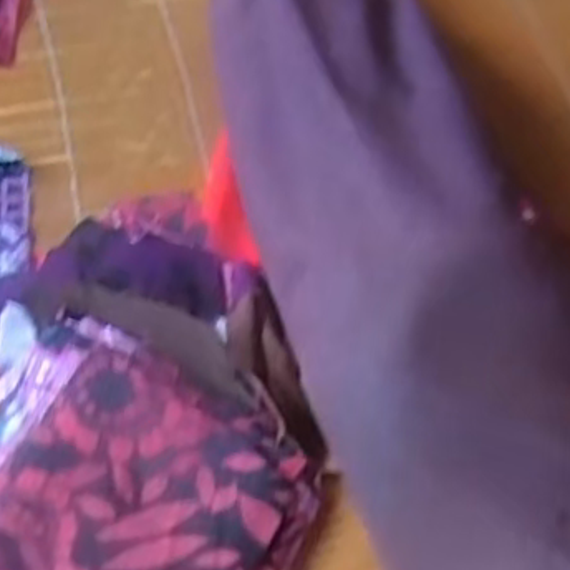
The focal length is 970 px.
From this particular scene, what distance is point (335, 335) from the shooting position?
0.30 m

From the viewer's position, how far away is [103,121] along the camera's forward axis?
48.3cm

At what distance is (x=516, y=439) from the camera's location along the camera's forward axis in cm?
28.2

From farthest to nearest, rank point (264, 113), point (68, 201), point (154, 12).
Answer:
point (154, 12) > point (68, 201) > point (264, 113)

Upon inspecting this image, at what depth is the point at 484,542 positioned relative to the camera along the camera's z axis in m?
0.28

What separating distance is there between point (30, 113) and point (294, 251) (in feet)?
0.66

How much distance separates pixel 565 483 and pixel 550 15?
307 mm

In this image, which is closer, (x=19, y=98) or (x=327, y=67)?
(x=327, y=67)

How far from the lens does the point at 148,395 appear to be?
1.248 feet

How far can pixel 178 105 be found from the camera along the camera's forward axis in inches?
19.40

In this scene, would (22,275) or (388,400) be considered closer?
(388,400)

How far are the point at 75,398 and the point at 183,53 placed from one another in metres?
0.21

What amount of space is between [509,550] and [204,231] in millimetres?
223

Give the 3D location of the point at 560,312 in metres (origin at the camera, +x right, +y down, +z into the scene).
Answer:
(0.088, 0.009, 0.311)

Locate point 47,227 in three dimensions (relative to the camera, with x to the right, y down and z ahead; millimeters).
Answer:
(-111, -27, 453)

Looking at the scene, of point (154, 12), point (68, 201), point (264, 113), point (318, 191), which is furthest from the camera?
point (154, 12)

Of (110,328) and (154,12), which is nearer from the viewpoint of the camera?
(110,328)

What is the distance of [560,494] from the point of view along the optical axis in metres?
0.28

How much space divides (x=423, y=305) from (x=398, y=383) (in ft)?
0.09

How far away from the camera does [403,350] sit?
0.29 meters

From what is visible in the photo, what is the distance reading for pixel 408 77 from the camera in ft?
1.29

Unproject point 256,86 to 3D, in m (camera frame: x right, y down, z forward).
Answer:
(-0.013, -0.086, 0.415)

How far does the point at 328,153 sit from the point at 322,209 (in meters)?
0.03
